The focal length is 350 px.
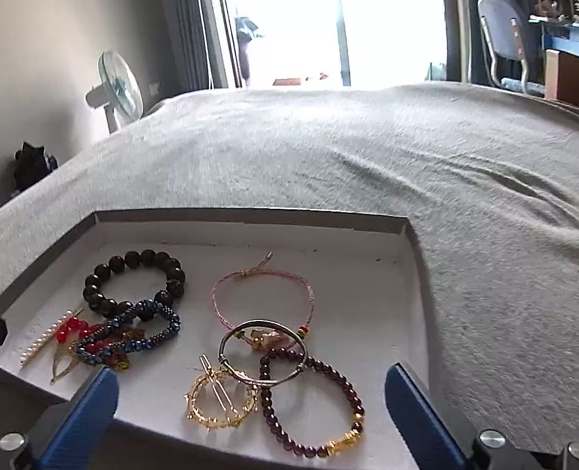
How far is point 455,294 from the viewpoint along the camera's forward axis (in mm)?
223

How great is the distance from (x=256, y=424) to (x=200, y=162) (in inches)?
15.84

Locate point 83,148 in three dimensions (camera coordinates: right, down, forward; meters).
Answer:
(-1.085, -0.500, 1.601)

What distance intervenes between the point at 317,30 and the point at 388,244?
2.696m

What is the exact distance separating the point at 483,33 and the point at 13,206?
2.322 m

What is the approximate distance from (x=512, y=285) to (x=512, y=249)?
5.2 centimetres

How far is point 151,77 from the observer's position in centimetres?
210.1

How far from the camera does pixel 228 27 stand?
2301 mm

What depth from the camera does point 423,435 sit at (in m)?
0.080

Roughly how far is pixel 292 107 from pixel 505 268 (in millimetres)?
595

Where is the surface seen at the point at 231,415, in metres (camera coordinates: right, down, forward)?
(-0.028, 0.092, 0.158)

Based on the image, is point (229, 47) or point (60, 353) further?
point (229, 47)

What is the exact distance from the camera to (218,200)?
372 mm

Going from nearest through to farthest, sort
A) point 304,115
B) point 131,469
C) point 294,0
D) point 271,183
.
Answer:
point 131,469, point 271,183, point 304,115, point 294,0

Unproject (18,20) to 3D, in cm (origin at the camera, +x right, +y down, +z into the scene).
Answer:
(-121.7, -109.4, 103.2)

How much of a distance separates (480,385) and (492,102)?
0.819 m

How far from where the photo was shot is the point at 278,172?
42.9 centimetres

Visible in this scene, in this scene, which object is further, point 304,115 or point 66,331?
point 304,115

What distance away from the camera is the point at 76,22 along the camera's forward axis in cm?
138.6

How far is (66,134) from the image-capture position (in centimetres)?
148.0

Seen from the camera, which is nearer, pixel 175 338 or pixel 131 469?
pixel 131 469

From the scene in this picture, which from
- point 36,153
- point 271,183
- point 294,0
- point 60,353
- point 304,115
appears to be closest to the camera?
point 60,353

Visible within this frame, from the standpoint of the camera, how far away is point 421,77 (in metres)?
2.272
